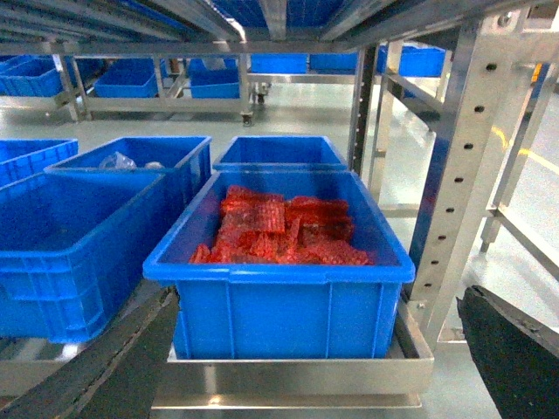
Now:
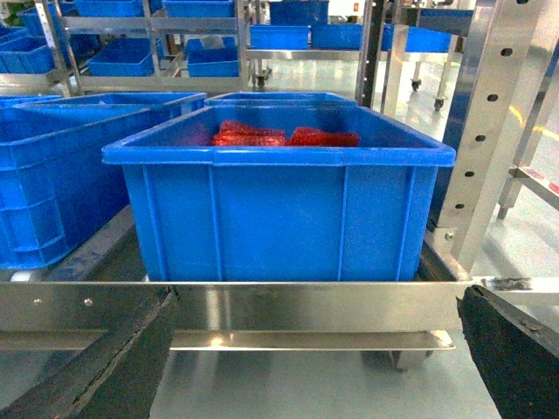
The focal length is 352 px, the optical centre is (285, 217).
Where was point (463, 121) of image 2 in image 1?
[428, 223]
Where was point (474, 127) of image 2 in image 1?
[437, 228]
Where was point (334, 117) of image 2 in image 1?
[327, 181]
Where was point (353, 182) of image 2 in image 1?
[336, 291]
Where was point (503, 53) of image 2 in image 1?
[457, 177]
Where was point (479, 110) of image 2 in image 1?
[440, 217]
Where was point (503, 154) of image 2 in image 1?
[462, 246]
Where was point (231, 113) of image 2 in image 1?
[236, 178]
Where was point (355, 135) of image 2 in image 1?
[345, 203]
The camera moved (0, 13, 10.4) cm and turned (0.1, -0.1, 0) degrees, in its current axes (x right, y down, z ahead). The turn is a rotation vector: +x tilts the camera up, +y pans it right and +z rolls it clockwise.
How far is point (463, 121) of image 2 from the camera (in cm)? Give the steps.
Match in image 1: (428, 223)
Lens distortion: small
Corrected for the turn = (428, 223) rotated by (-0.1, 0.1, 0) degrees = (429, 224)
Shift in y = 224 - 121 = 103 px
Pixels from centre = 224 - 217 = 7 px
Depth = (focal length × move down - pixels from centre × move ahead) / shift = (352 × 13 - 7 × 10.4) / 103 = (4576 - 72.8) / 103 = 4503.2 / 103 = 43.7 cm
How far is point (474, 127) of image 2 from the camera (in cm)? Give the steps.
Match in image 1: (437, 228)
Lens distortion: small
Corrected for the turn = (437, 228) rotated by (-0.1, 0.1, 0) degrees = (438, 229)
Shift in y = 229 - 127 = 102 px
Pixels from centre = 229 - 217 = 12 px
Depth = (focal length × move down - pixels from centre × move ahead) / shift = (352 × 13 - 12 × 10.4) / 102 = (4576 - 124.8) / 102 = 4451.2 / 102 = 43.6 cm
